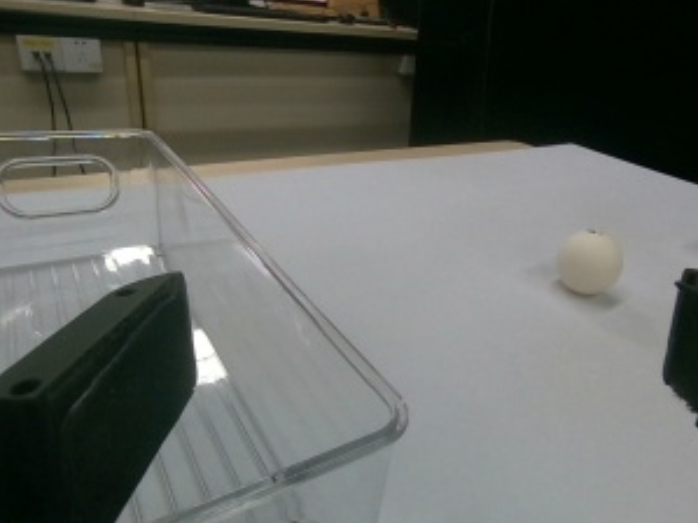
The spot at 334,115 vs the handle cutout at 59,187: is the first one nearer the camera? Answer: No
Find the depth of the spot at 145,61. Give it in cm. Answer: 136.9 cm
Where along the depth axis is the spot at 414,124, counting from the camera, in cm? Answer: 149.7 cm
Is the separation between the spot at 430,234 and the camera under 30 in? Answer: Yes
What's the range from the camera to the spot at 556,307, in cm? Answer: 29.5 cm
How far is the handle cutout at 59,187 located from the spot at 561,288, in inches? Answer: 12.0 in
